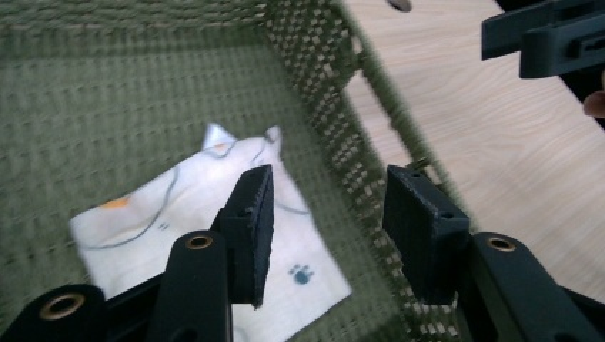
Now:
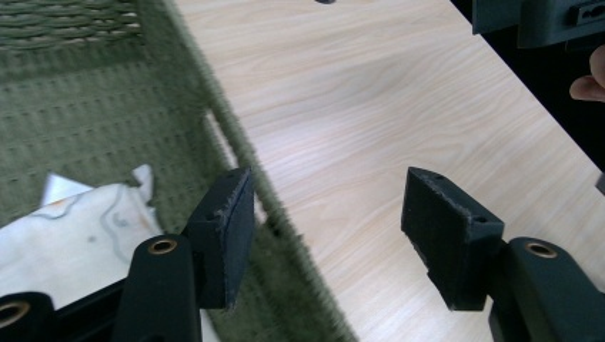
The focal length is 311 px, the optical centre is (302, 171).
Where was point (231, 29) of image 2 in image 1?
hidden
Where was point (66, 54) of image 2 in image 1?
[207, 34]
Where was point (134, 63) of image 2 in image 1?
[258, 46]
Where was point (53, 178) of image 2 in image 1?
[211, 127]
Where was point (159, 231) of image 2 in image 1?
[288, 180]
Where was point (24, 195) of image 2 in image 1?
[186, 140]
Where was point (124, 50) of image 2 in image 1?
[250, 35]
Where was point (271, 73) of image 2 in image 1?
hidden
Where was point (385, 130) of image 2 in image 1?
[457, 125]
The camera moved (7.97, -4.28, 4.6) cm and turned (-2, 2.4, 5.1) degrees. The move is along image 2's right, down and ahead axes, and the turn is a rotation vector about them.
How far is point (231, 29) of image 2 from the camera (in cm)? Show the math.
In image 1: hidden, so can't triangulate
Depth by eye ≈ 34.5 cm
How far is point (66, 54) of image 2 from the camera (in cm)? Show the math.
In image 1: (207, 34)
Lens distortion: small
Without the rotation = (207, 34) rotated by (2, -2.4, -5.1) degrees = (178, 29)
Parallax in x = 178 - 66 = 112 px
Pixels from centre = 178 - 302 = -124 px
Depth = (focal length × move right - pixels from centre × move ahead) / parallax = (311 × 7.97 - (-124) × 4.6) / 112 = (2478.67 - (-570.4)) / 112 = 3049.07 / 112 = 27.2 cm
